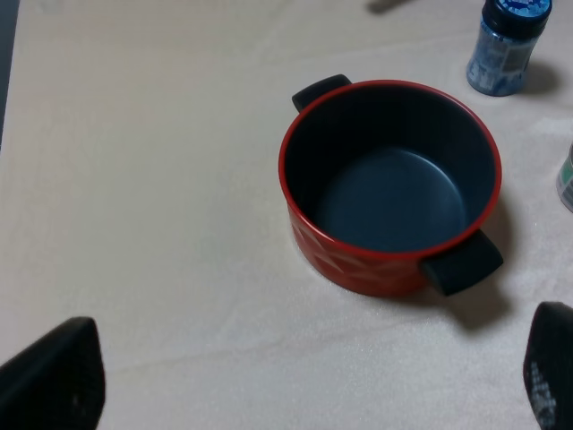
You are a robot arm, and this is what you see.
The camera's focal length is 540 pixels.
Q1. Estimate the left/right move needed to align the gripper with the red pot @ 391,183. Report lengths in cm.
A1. right by 7.7 cm

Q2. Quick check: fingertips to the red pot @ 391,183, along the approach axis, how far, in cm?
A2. 30.0 cm

